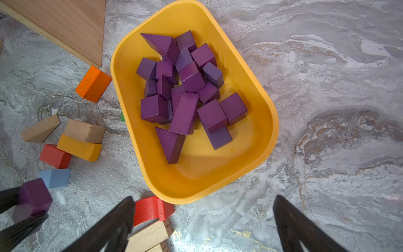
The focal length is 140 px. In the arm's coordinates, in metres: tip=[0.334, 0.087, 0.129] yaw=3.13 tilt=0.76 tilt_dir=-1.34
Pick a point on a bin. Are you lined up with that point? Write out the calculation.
Bin: at (206, 174)
Where the gripper would land if it went straight down: (213, 191)
Offset right in the picture ≈ -0.018 m
Offset up in the picture ≈ 0.013 m
Picture right, in the arm's axes = (cos(yaw), sin(yaw)) = (cos(3.13), sin(3.13)) = (-1.000, 0.012)
Picture up, in the arm's axes = (-sin(yaw), cos(yaw)) = (-0.012, -1.000)
Move = offset right * picture right + offset up * picture up = -0.018 * (-1.000, 0.012) + 0.013 * (-0.012, -1.000) = (0.018, -0.013) m
Target = tip + move = (0.334, 0.087) + (0.018, -0.013) = (0.352, 0.074) m
Length of the move = sqrt(0.018^2 + (-0.013)^2) = 0.022 m
Lined up (within 0.02 m)? 0.022 >= 0.02, so no
